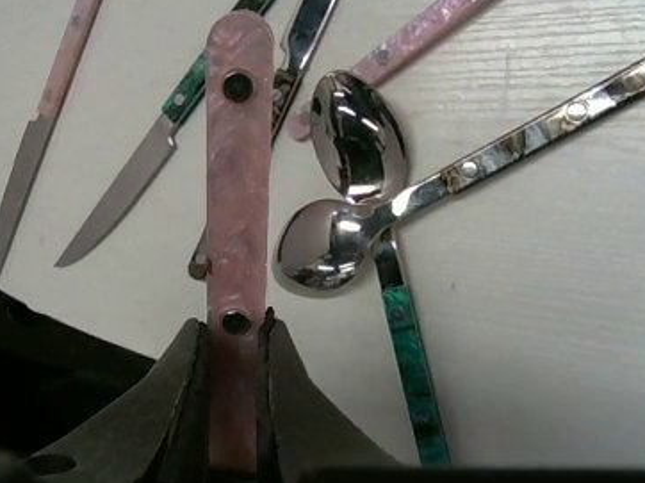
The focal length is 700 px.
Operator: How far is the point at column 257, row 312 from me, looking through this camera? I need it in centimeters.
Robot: approx. 14.1 centimeters
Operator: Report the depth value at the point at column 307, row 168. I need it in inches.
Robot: approx. 13.3 inches
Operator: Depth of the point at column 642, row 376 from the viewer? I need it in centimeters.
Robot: approx. 28.1 centimeters
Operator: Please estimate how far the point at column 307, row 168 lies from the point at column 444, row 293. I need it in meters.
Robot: approx. 0.088 meters
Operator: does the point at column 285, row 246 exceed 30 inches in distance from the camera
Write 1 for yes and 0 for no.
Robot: 0
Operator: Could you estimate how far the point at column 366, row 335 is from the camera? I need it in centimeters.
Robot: approx. 32.9 centimeters
